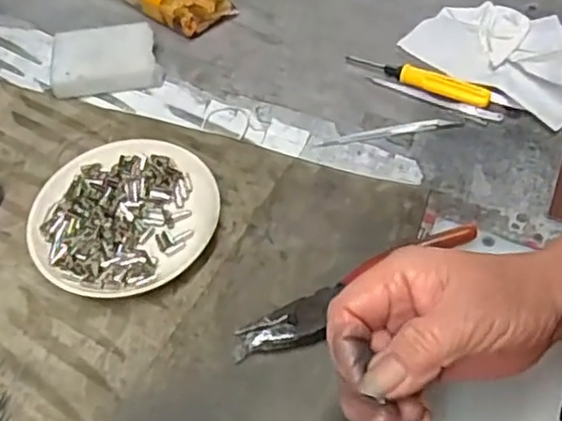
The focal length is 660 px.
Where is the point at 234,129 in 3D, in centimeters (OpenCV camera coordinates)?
(-3.4, -6.2, 49.1)

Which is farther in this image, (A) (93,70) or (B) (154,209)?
(A) (93,70)

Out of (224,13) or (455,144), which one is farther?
(224,13)

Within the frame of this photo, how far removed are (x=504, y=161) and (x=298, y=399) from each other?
0.704 ft

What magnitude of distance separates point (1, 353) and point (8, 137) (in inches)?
6.90

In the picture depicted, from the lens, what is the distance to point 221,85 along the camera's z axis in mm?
520

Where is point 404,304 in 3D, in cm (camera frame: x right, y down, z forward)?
(5.4, 4.0, 29.1)

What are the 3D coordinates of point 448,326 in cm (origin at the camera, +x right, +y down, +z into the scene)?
(6.8, 4.6, 27.0)

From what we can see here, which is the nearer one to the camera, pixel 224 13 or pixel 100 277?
pixel 100 277

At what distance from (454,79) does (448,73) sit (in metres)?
0.023

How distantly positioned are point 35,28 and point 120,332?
0.304 meters

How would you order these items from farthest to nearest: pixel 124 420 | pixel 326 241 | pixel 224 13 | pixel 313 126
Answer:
pixel 224 13 → pixel 313 126 → pixel 326 241 → pixel 124 420

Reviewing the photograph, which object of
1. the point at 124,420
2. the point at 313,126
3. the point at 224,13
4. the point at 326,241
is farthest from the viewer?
the point at 224,13

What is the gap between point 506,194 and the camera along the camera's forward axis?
0.434 metres

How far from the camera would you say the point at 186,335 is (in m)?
0.399

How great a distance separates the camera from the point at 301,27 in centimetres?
54.9

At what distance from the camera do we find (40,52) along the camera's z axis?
0.553m

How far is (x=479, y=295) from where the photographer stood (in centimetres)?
27.9

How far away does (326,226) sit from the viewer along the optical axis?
433 mm

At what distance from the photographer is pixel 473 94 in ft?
1.562

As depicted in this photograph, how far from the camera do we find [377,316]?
0.290m

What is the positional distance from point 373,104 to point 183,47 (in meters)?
0.173

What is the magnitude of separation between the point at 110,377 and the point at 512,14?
15.33 inches
